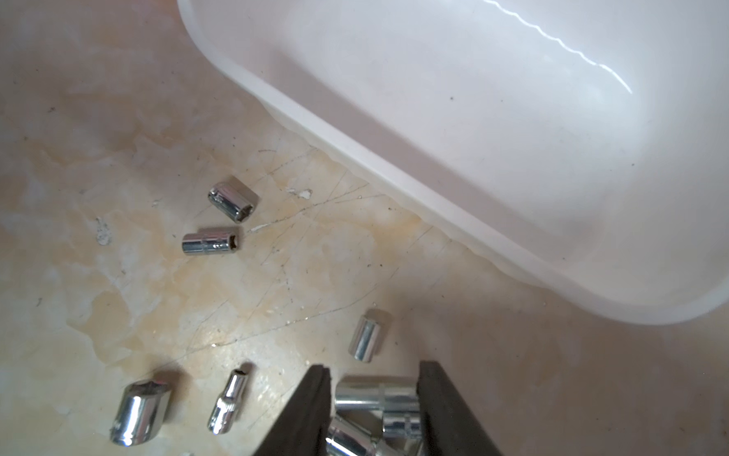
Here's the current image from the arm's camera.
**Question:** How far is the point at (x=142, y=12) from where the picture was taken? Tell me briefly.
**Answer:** Around 19.1cm.

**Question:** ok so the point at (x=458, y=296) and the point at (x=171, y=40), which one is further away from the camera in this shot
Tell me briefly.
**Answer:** The point at (x=171, y=40), it's more distant.

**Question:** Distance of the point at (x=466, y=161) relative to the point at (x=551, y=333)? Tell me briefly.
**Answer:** Somewhere around 10.4cm.

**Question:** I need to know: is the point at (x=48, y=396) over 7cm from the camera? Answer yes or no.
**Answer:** Yes.

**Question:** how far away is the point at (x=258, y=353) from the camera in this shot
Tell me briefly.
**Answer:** The depth is 15.5cm.

